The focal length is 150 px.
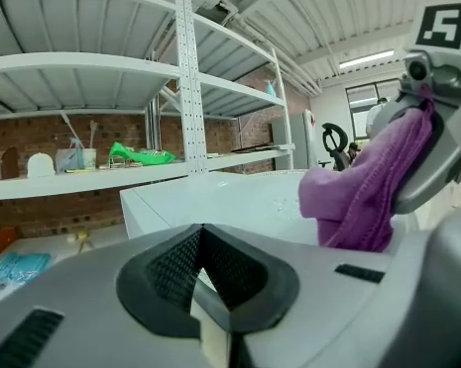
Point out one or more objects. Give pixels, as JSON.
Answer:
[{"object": "cloth", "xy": [364, 186]}]

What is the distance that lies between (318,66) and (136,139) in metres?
4.570

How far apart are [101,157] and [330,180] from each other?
1.205 m

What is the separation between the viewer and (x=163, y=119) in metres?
1.093

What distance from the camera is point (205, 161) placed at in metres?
0.653

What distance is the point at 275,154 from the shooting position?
114.8 cm

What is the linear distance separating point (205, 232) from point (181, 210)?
0.106 meters

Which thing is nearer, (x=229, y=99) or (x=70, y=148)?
(x=70, y=148)

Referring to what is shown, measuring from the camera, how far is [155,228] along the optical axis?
0.149m

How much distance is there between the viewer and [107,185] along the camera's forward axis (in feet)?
1.240

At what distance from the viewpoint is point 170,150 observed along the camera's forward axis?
1.196 meters

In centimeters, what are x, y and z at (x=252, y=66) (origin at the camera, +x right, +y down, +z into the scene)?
(26.0, -111.8, 118.0)

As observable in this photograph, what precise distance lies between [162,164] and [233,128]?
1341mm

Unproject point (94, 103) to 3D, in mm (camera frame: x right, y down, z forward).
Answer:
(-843, -481, 606)

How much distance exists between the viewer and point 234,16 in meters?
1.055

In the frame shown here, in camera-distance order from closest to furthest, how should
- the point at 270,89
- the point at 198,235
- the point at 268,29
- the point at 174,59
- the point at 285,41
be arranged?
the point at 198,235, the point at 174,59, the point at 270,89, the point at 268,29, the point at 285,41

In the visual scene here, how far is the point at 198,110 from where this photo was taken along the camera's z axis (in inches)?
23.30

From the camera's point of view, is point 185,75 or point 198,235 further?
point 185,75
